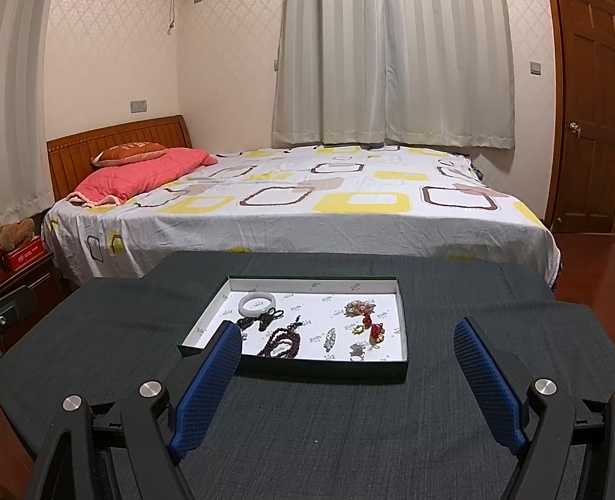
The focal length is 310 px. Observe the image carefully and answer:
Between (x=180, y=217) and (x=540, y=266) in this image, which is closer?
(x=540, y=266)

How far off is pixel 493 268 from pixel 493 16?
1912 mm

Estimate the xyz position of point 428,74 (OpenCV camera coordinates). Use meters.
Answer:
(0.739, -1.124, 1.646)

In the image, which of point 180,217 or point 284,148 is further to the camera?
point 284,148

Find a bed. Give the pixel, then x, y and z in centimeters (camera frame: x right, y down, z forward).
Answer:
[303, 206], at (-1.2, -12.2, 86.1)

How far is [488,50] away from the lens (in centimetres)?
145.8

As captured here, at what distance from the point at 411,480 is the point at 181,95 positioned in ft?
9.10

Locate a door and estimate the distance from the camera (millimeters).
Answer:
[588,115], 1384 millimeters

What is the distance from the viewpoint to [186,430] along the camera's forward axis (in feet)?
0.23

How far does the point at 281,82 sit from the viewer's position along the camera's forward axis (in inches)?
77.08

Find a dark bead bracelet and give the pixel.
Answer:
(283, 343)

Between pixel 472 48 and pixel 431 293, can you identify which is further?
pixel 472 48

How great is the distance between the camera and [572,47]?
1.22 m

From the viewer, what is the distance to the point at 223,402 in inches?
14.32

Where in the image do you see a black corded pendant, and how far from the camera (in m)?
[263, 319], 0.516 m

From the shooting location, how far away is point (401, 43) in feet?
5.26

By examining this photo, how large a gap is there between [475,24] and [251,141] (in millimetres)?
1826

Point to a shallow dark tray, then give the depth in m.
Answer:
[293, 368], 0.390 m

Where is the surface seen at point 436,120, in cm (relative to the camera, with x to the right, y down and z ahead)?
(81.0, -83.5, 175.2)

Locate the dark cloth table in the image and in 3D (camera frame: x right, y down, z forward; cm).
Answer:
(344, 450), at (3.3, 21.9, 28.7)

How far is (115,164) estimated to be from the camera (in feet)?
4.60

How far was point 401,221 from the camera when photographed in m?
0.71

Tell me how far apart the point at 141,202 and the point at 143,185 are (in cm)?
27.0
